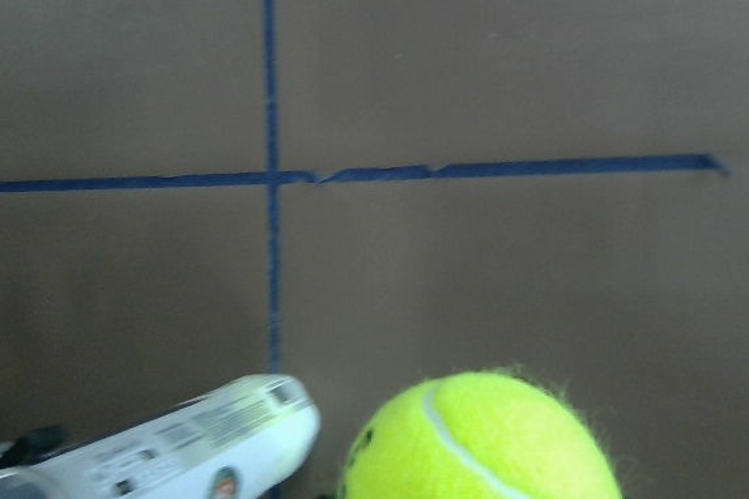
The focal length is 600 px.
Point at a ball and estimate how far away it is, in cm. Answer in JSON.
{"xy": [466, 440], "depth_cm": 13.2}
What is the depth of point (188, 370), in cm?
48.3
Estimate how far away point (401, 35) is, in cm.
43.9
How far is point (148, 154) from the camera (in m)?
0.505
